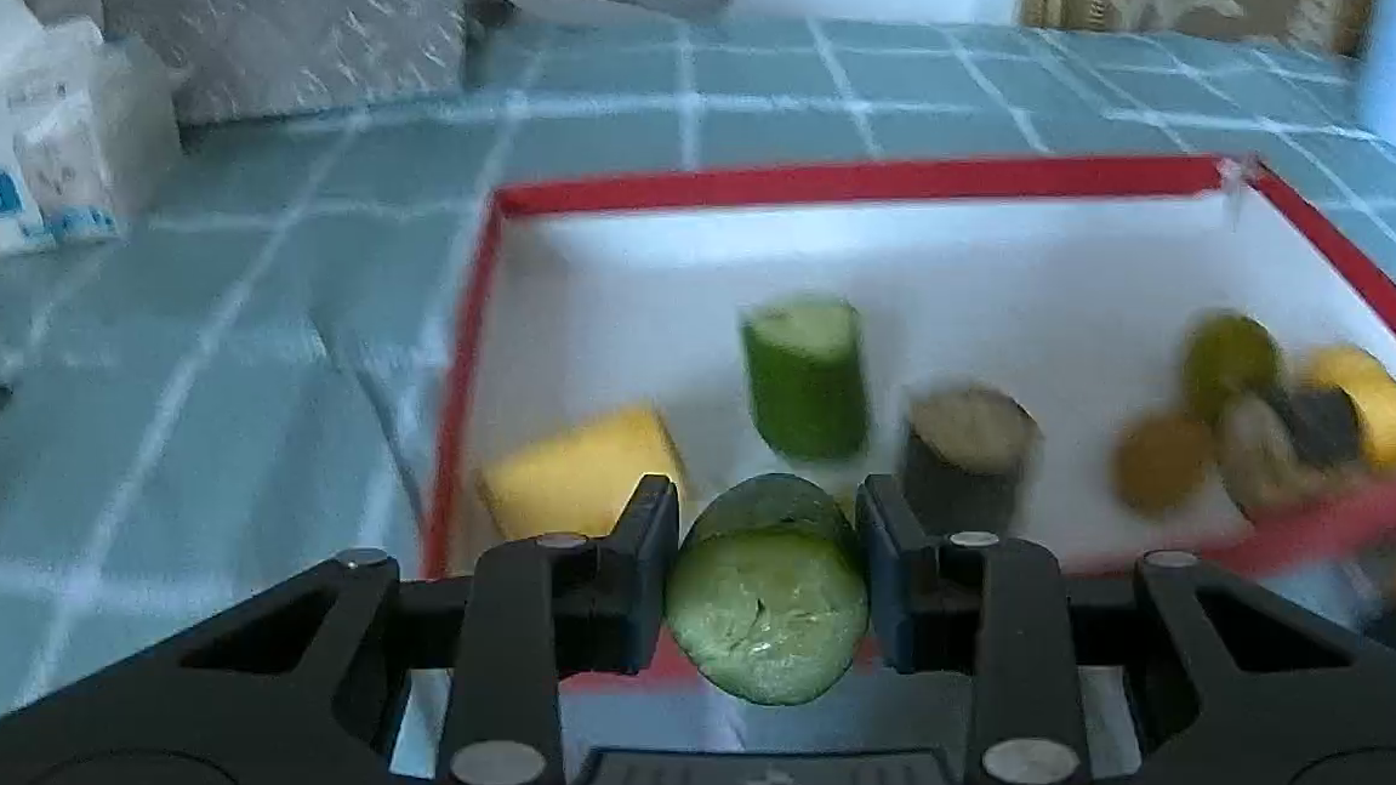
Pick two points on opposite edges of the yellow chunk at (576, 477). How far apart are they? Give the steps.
True size ≈ 5.1 cm
Edge pixels: (477, 498), (680, 456)
Size in the image = √((680 − 477)² + (498 − 456)²) = 207 px
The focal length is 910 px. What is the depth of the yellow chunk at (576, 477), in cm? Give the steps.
Depth = focal length × true size ÷ size in the image = 910 × 5.1 ÷ 207 = 22.4 cm
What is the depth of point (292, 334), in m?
0.289
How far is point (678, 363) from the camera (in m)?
0.283
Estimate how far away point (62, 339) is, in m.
0.275
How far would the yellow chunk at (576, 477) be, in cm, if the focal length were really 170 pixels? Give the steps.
Depth = focal length × true size ÷ size in the image = 170 × 5.1 ÷ 207 = 4.2 cm
